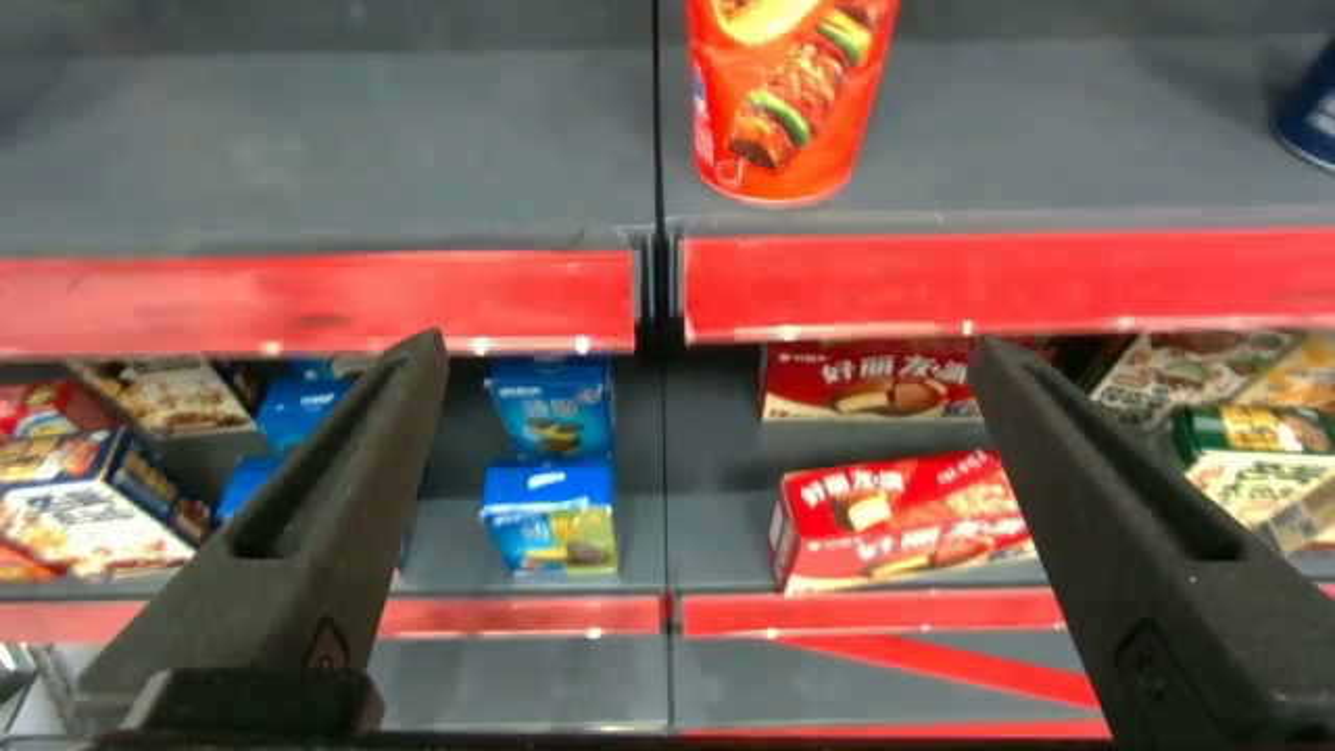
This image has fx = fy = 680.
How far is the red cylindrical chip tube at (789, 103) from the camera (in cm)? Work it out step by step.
Actual span ≈ 6.5 cm
Endpoints: (693, 103), (870, 103)
Span in pixels = 870 - 693 = 177 px
Depth = focal length × actual span / span in pixels = 680 × 6.5 / 177 = 25.0 cm
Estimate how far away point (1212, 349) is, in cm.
57.1
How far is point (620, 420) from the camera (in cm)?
70.2
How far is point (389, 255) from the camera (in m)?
0.266
